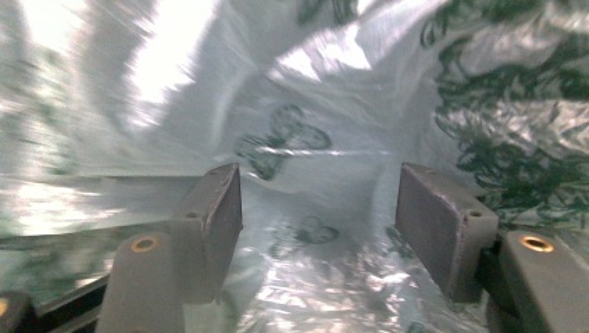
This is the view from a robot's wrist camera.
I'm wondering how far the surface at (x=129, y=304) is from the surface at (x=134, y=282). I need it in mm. 6 mm.
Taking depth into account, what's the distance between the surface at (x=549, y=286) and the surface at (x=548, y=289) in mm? 1 mm.
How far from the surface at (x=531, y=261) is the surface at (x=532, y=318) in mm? 11 mm.
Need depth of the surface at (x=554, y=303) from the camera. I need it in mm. 49 mm.
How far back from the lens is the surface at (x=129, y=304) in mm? 51 mm.
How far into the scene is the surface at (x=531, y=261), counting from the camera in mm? 57 mm.
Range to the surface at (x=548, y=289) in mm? 52 mm.
